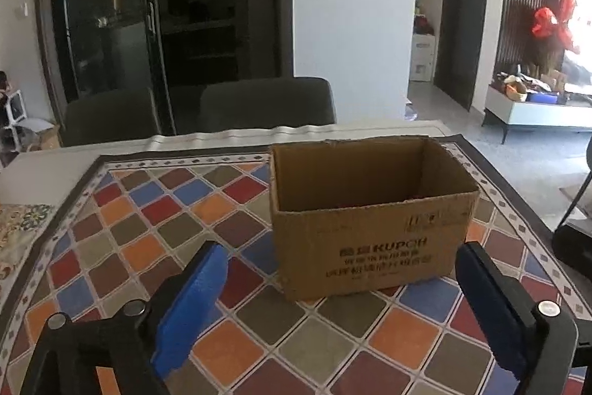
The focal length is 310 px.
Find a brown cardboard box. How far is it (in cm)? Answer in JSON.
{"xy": [363, 213], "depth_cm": 30.2}
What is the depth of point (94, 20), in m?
1.225
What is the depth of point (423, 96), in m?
3.301
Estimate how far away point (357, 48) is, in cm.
148.0
